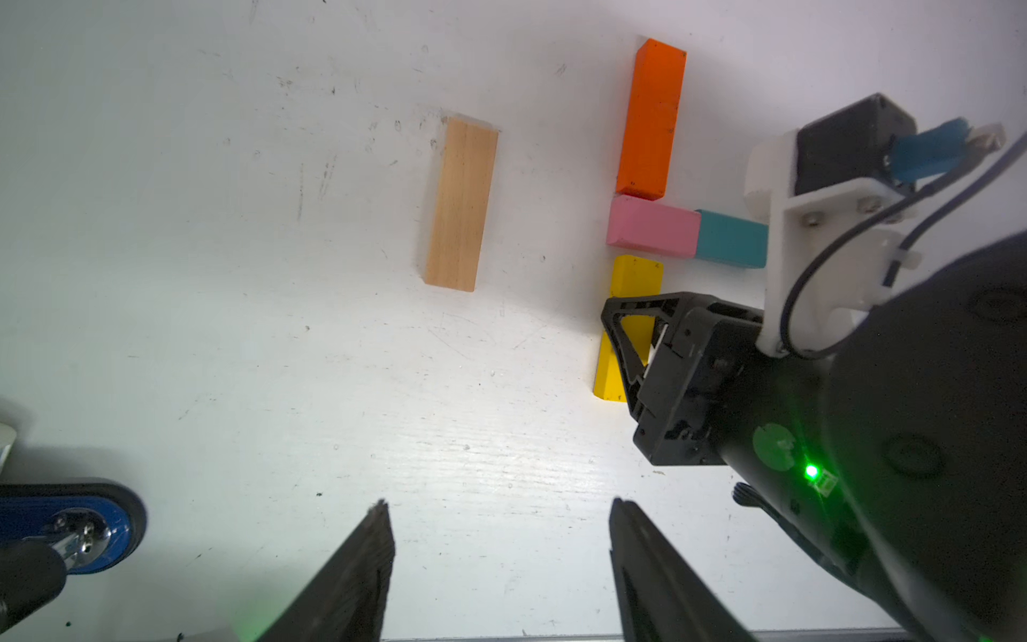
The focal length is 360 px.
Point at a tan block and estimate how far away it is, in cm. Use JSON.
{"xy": [461, 201], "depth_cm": 20.7}
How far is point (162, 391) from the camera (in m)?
0.188
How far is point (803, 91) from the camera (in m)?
0.267
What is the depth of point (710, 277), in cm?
26.0
